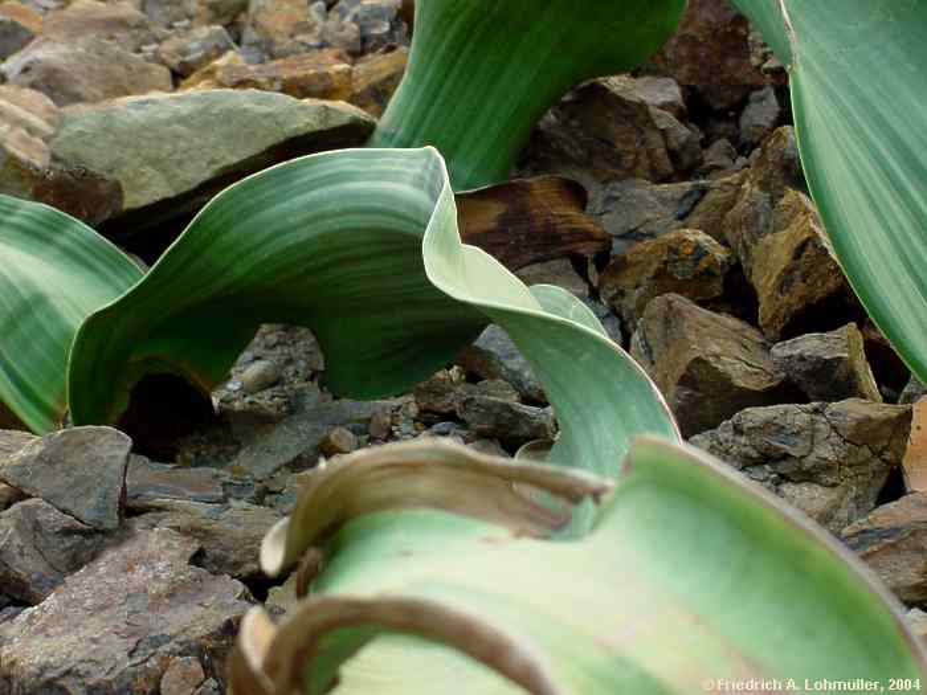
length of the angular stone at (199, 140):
19.2 cm
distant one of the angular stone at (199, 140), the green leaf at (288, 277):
the angular stone
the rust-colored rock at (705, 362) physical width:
8.2 cm
